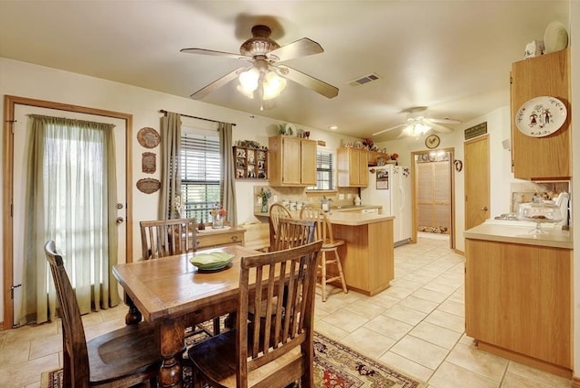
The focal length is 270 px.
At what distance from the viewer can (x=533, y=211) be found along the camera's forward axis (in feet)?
6.77

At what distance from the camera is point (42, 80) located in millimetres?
2656

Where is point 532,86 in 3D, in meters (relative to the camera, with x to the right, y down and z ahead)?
(1.69, -0.75, 1.88)

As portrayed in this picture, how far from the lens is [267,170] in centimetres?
443

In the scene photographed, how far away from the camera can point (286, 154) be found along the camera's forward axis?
14.5 feet

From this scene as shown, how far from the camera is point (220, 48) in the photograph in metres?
2.36

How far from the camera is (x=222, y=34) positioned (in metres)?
2.13

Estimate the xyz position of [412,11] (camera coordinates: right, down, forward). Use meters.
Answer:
(0.85, -1.27, 1.88)

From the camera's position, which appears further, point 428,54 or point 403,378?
point 428,54

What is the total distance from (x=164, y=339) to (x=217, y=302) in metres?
0.26

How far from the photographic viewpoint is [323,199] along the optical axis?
563 centimetres

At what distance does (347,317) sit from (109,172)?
9.75 feet

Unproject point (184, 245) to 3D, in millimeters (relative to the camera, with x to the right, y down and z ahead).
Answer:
(-952, 468, 2438)

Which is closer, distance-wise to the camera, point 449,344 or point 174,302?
point 174,302

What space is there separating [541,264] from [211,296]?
85.3 inches

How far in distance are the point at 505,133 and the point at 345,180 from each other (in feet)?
9.09

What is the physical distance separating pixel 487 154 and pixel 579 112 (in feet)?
10.5

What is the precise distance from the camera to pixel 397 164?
6455 mm

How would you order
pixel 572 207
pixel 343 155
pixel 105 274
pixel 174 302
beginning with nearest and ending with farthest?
1. pixel 174 302
2. pixel 572 207
3. pixel 105 274
4. pixel 343 155

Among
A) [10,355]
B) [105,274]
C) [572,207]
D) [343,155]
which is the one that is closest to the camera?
[572,207]

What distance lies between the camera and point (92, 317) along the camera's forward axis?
2.75m

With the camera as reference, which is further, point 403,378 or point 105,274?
point 105,274

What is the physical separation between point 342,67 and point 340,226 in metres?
1.83
